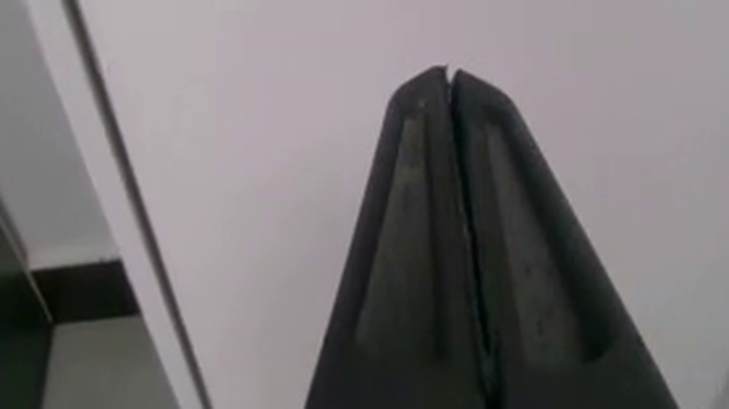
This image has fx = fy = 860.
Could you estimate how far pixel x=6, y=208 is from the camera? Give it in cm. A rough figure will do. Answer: That's 70 cm.
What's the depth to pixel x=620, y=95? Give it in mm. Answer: 283 mm.
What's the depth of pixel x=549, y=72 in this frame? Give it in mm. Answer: Somewhere near 273 mm.
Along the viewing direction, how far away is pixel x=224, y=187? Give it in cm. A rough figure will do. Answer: Around 31 cm.
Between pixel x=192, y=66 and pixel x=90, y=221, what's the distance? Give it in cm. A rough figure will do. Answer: Estimated: 49 cm.
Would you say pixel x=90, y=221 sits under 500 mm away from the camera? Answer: nope
